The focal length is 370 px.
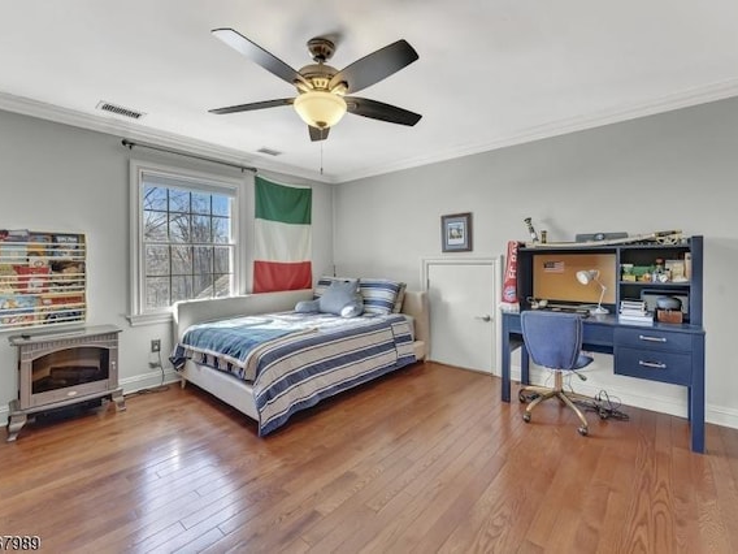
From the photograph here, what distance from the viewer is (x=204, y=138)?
3.74 m

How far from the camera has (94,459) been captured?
235 cm

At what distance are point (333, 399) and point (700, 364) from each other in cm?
267

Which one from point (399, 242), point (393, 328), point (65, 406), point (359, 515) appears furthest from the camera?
point (399, 242)

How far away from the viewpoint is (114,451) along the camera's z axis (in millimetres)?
2444

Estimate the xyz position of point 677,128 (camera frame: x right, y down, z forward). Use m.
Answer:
(2.39, -1.15, 2.72)

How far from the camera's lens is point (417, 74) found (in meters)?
2.43

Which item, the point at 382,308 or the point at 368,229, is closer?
the point at 382,308

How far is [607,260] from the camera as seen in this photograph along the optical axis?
3.02m

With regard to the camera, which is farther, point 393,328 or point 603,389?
point 393,328

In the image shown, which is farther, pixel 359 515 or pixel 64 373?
pixel 64 373

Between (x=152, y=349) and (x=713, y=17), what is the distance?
4740mm

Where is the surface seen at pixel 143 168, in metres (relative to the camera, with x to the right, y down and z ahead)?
(-2.11, -1.02, 3.56)

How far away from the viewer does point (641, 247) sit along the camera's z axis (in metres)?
2.63

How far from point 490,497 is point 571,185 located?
2686 millimetres

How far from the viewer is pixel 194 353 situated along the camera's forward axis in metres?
3.42

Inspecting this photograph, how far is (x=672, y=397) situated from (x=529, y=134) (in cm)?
255

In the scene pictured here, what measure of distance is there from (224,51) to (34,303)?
246cm

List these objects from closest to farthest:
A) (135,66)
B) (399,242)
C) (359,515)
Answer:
(359,515) < (135,66) < (399,242)

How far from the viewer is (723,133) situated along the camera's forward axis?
2.55m

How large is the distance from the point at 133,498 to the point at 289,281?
3.02m

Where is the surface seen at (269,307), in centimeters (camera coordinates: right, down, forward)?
(-118, 36, 444)

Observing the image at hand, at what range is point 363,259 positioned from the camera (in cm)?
503
